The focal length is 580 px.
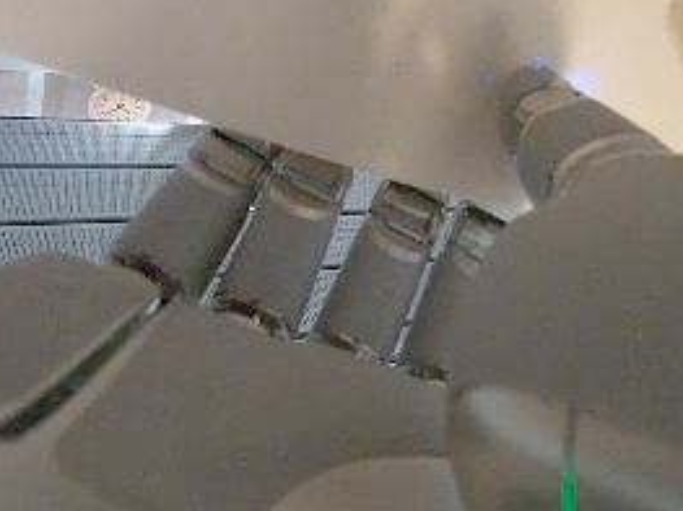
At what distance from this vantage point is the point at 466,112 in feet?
0.421

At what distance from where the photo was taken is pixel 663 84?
0.440ft

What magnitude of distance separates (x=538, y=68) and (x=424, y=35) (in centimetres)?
2.8

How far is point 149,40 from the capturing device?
11.7cm

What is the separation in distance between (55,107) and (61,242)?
31.91 inches

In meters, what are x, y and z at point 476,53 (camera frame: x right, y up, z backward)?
(0.031, 0.043, -0.126)

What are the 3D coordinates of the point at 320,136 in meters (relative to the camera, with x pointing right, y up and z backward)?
(-0.004, 0.024, -0.124)

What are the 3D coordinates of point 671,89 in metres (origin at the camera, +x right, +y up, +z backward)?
(0.082, 0.038, -0.135)

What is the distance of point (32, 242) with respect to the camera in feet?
4.939

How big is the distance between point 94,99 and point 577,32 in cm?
78.4

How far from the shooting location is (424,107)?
0.127 m

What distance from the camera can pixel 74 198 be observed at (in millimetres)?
1616

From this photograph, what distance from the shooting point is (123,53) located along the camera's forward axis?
0.117m

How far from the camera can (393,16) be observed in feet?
0.400

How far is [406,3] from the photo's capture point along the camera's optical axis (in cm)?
12.2
